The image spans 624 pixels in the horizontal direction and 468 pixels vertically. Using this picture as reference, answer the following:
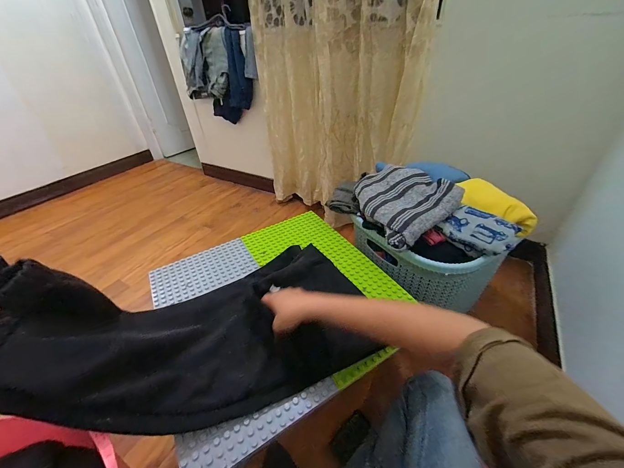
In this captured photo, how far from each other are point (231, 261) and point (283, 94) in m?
0.825

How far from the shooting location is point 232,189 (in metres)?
1.707

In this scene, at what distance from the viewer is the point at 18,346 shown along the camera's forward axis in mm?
306

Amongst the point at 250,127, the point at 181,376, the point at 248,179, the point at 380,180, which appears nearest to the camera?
the point at 181,376

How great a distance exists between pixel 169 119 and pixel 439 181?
207.6cm

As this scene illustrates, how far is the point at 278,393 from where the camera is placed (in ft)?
1.483

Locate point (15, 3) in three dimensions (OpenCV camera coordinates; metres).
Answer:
(-1.562, -1.214, 1.397)

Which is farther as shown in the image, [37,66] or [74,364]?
[37,66]

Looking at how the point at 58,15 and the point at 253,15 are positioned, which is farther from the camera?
the point at 58,15

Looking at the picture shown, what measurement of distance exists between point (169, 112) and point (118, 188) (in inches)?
26.87

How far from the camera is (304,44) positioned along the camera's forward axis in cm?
104.7

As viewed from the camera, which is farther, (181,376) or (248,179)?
(248,179)

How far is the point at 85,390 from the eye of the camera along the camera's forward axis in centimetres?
34.4

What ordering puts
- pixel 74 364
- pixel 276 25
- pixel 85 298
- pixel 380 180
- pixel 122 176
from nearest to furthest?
pixel 74 364
pixel 85 298
pixel 380 180
pixel 276 25
pixel 122 176

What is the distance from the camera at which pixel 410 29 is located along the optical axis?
0.789 meters

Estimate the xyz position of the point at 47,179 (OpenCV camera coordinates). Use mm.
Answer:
(-1685, -350, 1689)

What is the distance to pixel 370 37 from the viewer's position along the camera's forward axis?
856 millimetres

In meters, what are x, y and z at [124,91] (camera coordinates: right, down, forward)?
(-1.291, -0.979, 1.829)

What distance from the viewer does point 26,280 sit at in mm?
329

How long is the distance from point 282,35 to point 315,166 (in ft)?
1.768

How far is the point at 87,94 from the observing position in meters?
1.735

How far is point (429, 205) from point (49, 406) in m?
0.756

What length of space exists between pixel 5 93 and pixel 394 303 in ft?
7.655
